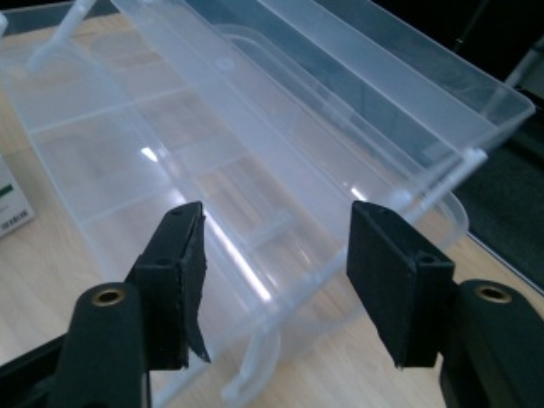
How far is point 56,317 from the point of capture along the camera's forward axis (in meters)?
0.261

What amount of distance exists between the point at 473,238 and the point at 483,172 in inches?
53.25

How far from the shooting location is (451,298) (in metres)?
0.073

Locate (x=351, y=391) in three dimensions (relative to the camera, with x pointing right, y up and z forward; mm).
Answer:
(57, -138, 274)

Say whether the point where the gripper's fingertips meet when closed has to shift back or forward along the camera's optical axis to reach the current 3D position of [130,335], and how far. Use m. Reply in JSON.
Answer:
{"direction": "back", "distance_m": 0.056}

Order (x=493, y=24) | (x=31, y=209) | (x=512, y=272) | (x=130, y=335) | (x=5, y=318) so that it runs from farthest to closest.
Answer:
(x=493, y=24) → (x=512, y=272) → (x=31, y=209) → (x=5, y=318) → (x=130, y=335)

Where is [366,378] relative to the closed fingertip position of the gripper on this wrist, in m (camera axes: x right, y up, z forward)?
(0.070, -0.125, 0.170)

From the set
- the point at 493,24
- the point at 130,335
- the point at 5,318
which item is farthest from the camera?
the point at 493,24

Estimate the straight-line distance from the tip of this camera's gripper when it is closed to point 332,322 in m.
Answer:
0.217

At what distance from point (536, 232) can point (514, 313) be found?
1.623m

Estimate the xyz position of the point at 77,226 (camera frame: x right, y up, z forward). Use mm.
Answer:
(-167, -20, 305)

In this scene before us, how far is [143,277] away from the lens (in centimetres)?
7.0

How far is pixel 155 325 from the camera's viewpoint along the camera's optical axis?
0.238 ft

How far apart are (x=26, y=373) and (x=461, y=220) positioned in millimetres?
410

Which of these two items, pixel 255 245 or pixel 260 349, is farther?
pixel 255 245

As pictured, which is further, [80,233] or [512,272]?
[512,272]

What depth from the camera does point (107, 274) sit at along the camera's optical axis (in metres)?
0.284

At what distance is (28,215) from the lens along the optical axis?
295 millimetres

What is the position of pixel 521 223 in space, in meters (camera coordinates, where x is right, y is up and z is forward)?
(0.911, -0.072, 1.417)

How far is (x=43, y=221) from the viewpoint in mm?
304

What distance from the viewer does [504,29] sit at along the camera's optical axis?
1.433 m

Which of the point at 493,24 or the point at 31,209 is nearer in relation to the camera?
the point at 31,209

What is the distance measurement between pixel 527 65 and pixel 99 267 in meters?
1.688

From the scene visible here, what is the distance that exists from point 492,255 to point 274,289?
9.03 inches

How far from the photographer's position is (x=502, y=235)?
1365 mm

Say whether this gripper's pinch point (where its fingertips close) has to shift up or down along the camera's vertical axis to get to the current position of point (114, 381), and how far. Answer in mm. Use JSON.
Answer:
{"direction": "down", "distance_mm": 18}
